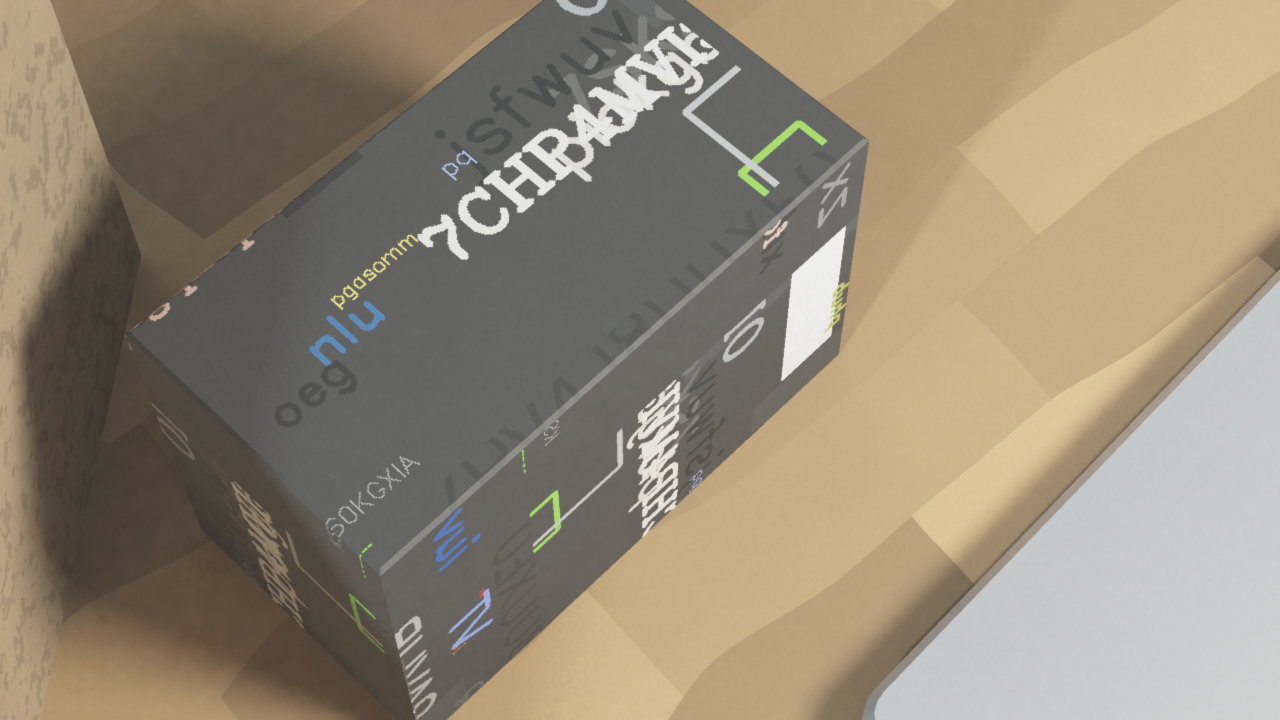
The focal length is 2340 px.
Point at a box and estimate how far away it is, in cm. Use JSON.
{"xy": [508, 336], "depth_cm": 40.2}
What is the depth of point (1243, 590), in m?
0.45
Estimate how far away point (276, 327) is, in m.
0.40
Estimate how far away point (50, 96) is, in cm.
43.2
